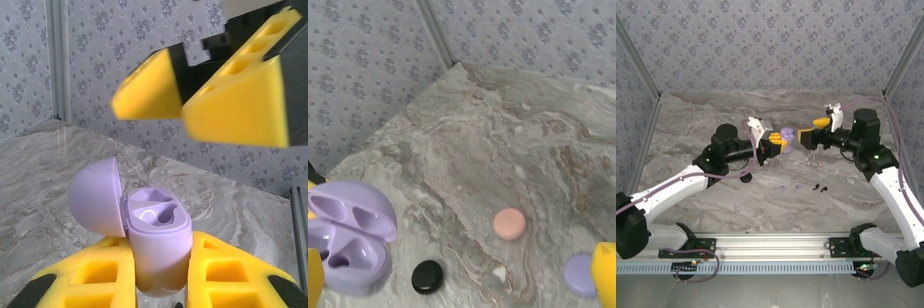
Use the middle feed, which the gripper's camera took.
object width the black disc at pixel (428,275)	2 inches
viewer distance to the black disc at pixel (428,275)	17 inches
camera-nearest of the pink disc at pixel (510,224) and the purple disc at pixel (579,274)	the purple disc
